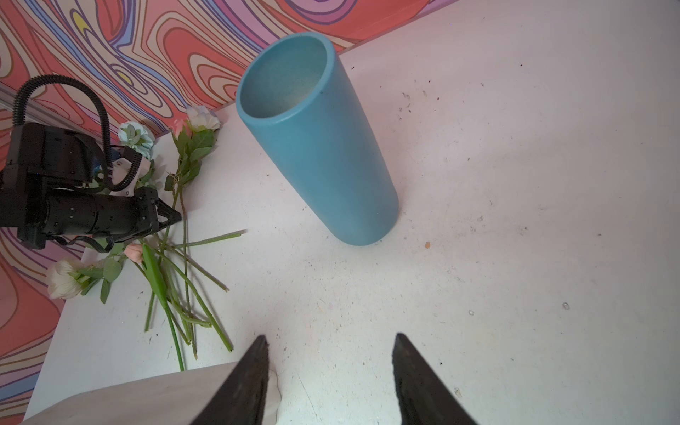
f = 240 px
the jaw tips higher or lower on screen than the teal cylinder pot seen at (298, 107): lower
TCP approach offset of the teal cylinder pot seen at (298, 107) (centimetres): 8
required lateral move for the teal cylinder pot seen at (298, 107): left
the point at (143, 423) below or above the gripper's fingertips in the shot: below
